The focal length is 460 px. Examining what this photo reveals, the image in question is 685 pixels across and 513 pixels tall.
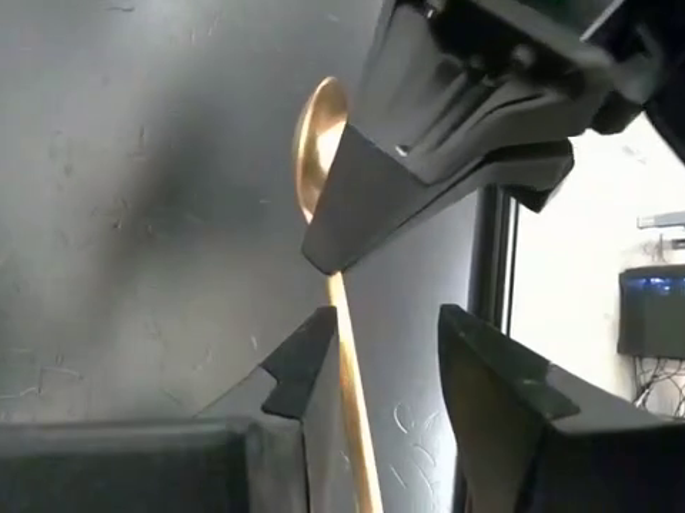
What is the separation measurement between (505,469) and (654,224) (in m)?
3.474

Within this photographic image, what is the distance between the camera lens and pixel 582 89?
0.349 feet

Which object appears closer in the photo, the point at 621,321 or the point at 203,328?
the point at 203,328

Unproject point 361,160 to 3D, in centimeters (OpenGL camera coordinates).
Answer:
(0.5, 2.4, -11.9)

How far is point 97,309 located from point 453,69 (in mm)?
192

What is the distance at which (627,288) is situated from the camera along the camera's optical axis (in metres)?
2.573

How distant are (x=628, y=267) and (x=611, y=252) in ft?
0.754

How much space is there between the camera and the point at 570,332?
2.295m

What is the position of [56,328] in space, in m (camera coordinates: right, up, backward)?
(-0.130, -0.033, -0.209)

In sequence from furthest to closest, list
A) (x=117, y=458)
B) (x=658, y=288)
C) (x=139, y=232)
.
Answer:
(x=658, y=288) → (x=139, y=232) → (x=117, y=458)

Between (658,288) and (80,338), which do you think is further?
(658,288)

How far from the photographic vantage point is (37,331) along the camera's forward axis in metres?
0.204

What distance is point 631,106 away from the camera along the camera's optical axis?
0.117 metres

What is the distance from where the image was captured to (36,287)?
8.08 inches

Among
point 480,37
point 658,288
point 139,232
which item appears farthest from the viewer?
point 658,288

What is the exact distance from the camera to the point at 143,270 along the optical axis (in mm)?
234

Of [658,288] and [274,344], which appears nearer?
[274,344]

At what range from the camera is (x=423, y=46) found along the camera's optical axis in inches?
4.57

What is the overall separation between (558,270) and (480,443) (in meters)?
2.427

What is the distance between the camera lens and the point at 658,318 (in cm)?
246.0

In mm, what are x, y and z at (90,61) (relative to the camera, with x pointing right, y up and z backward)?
(-123, 95, -226)

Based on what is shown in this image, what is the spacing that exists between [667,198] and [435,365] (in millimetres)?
3262

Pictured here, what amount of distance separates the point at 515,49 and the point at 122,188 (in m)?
0.195
